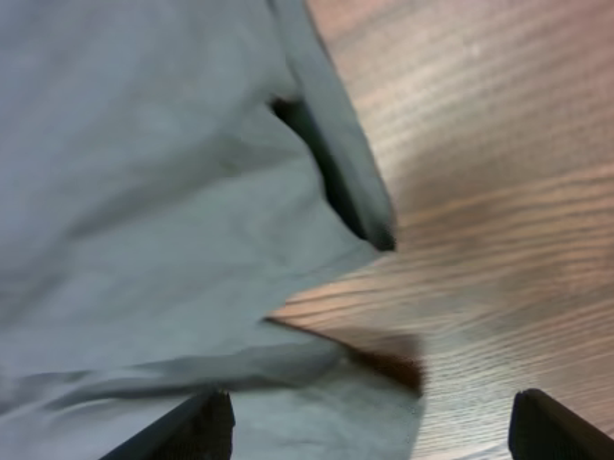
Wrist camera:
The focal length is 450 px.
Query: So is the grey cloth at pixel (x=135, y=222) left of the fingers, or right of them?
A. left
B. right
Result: A
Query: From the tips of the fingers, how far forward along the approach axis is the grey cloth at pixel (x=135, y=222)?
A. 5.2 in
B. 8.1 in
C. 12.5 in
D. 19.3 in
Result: B
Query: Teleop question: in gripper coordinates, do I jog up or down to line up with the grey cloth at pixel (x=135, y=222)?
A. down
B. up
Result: A
